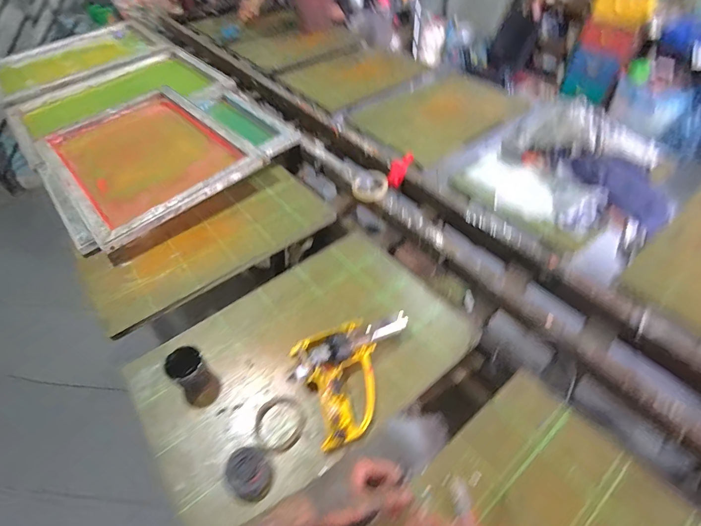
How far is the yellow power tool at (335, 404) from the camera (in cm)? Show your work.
Opposite edges: (288, 377), (407, 324)
Real size parallel to the image plane ≈ 24.0 cm
Size in the image = √((407 − 288)² + (377 − 324)²) = 130 px
Focal length ≈ 360 px
Depth = focal length × real size / size in the image = 360 × 24.0 / 130 = 66.5 cm
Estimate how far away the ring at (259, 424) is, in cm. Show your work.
Opposite edges: (280, 395), (280, 453)
Real size parallel to the image plane ≈ 10.1 cm
Size in the image = 453 − 395 = 58 px
Depth = focal length × real size / size in the image = 360 × 10.1 / 58 = 62.7 cm
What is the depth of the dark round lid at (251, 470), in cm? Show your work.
Opposite edges: (248, 446), (248, 502)
Real size parallel to the image plane ≈ 8.8 cm
Size in the image = 502 − 446 = 56 px
Depth = focal length × real size / size in the image = 360 × 8.8 / 56 = 56.6 cm
